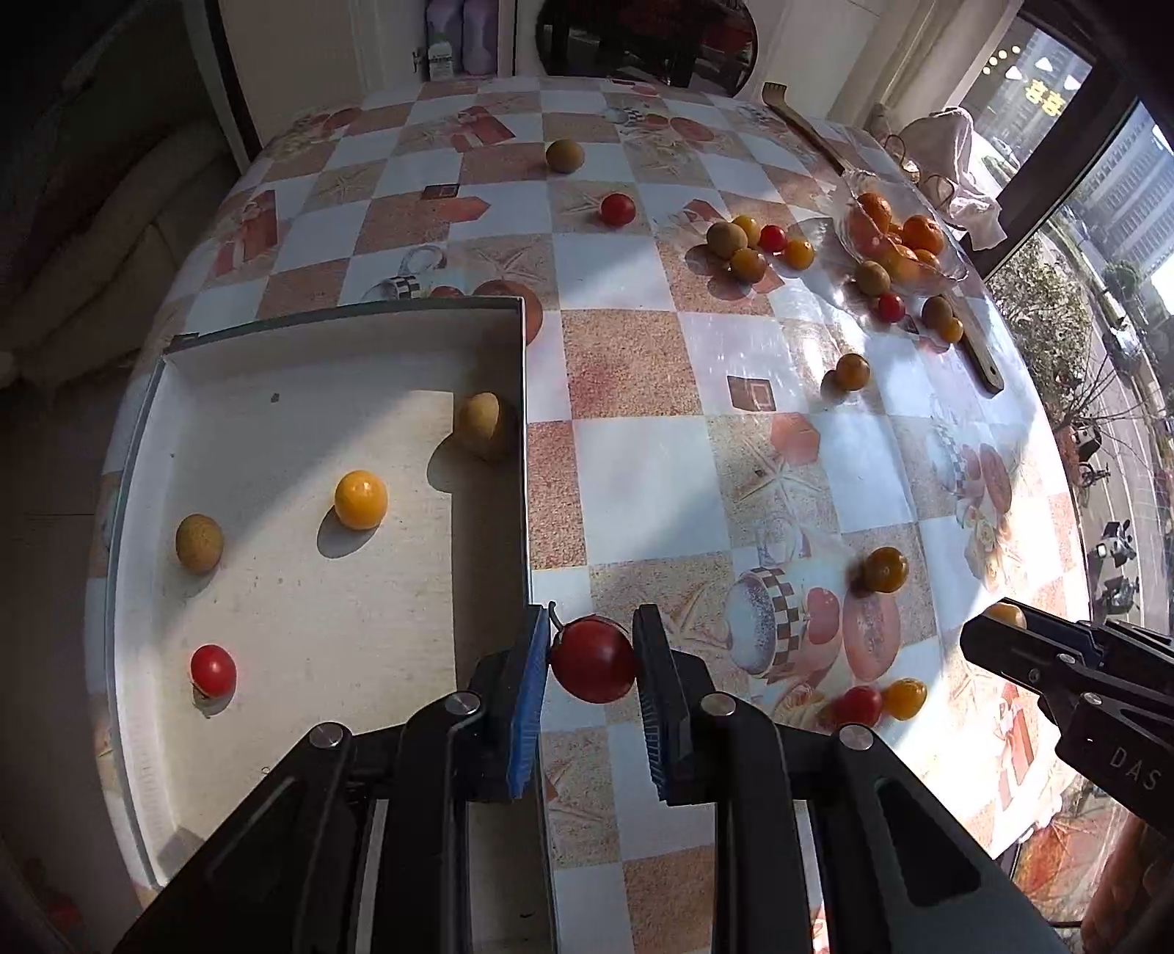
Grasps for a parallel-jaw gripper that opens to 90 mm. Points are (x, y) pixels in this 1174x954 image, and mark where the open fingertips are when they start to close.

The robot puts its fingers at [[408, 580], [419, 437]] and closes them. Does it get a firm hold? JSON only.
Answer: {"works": false, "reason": "slips"}

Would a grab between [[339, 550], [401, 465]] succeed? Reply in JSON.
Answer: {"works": true}

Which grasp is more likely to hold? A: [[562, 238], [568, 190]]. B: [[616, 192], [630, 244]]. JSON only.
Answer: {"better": "B", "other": "misses"}

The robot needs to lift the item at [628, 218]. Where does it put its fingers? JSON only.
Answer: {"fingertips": [[578, 206], [655, 228]]}

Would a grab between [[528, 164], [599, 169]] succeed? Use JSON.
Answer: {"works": true}

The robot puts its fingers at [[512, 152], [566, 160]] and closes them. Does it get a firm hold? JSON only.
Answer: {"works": false, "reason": "finger_hits_object"}

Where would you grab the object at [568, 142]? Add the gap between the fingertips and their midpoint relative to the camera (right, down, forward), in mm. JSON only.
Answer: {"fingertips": [[536, 158], [594, 167]], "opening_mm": 43, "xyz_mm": [-19, -244, 260]}

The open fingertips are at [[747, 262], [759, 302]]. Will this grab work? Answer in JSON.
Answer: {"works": false, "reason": "finger_hits_object"}

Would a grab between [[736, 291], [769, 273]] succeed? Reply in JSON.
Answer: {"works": true}

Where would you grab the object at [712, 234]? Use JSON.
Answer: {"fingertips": [[701, 225], [773, 296]]}

